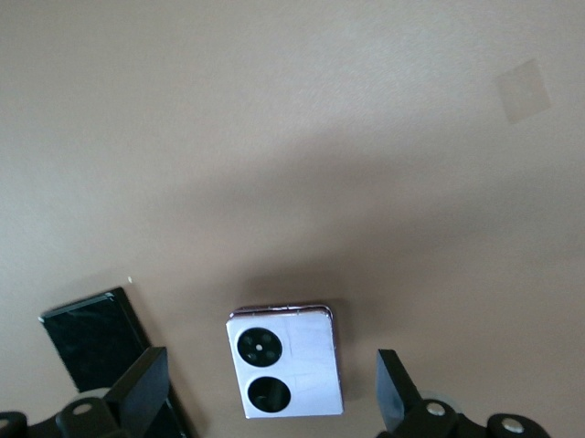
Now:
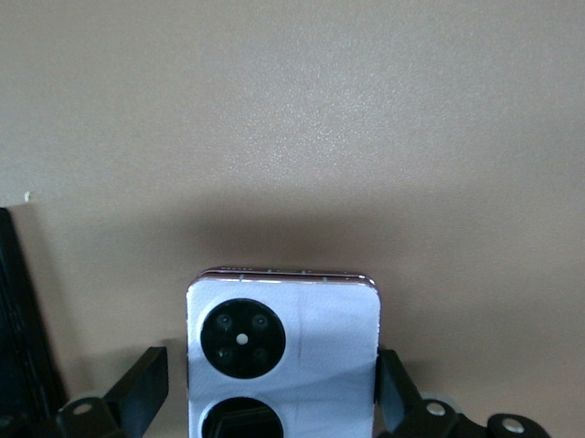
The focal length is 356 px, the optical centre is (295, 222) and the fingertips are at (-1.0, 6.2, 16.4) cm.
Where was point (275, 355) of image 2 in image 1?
[278, 353]
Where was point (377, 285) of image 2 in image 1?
[333, 309]
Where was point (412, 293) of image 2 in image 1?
[354, 310]
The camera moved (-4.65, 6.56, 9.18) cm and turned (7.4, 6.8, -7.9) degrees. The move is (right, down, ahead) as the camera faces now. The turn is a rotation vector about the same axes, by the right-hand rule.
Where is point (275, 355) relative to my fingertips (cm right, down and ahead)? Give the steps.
In image 1: (278, 353)
Lens distortion: small
Corrected for the turn = (278, 353) rotated by (-7.4, -6.8, 7.9) degrees = (210, 404)
Shift in x = 210 − 275 = -65 px
Pixels from centre = 210 − 295 = -85 px
Depth = (focal length × move right − pixels from centre × move ahead) ÷ shift = (356 × (-4.65) − (-85) × 9.18) ÷ (-65) = (-1655.4 − (-780.3)) ÷ (-65) = -875.1 ÷ (-65) = 13.5 cm
Right of the camera = (x − centre x) × depth ÷ focal length = (275 − 295) × 13.5 ÷ 356 = -0.8 cm
Down from the camera = (y − centre y) × depth ÷ focal length = (355 − 222) × 13.5 ÷ 356 = 5.0 cm
From the fingertips = (right, down, depth) − fingertips = (-0.8, 5.0, 13.5) − (-1.0, 6.2, 16.4) = (0.2, -1.2, -2.9) cm
Between the fingers? maybe
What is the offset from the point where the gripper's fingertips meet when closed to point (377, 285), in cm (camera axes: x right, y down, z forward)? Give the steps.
In image 1: (333, 309)
Lens distortion: small
Corrected for the turn = (333, 309) rotated by (-7.4, -6.8, 7.9) degrees = (275, 361)
Shift in x = 275 − 377 = -102 px
Pixels from centre = 275 − 295 = -20 px
Depth = (focal length × move right − pixels from centre × move ahead) ÷ shift = (356 × (-4.65) − (-20) × 9.18) ÷ (-102) = (-1655.4 − (-183.6)) ÷ (-102) = -1471.8 ÷ (-102) = 14.4 cm
Right of the camera = (x − centre x) × depth ÷ focal length = (377 − 295) × 14.4 ÷ 356 = 3.3 cm
Down from the camera = (y − centre y) × depth ÷ focal length = (285 − 222) × 14.4 ÷ 356 = 2.5 cm
From the fingertips = (right, down, depth) − fingertips = (3.3, 2.5, 14.4) − (-1.0, 6.2, 16.4) = (4.3, -3.7, -2.0) cm
Between the fingers? no
